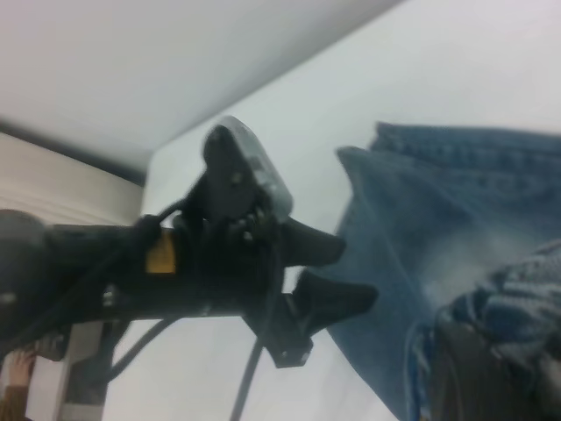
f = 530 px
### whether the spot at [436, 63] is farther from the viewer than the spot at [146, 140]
No.

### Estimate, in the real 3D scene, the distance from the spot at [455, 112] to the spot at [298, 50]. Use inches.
That's roughly 12.8 in.

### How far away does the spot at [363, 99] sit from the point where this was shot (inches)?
Somewhere near 22.0 in.

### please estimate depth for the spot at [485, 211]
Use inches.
15.7 in or so.

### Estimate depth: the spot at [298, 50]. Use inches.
28.5 in from the camera.

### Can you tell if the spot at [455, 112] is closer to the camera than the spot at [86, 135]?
Yes.

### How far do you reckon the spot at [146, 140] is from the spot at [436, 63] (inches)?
Best guess: 26.4 in.

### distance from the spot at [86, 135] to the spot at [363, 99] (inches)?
That's roughly 26.3 in.

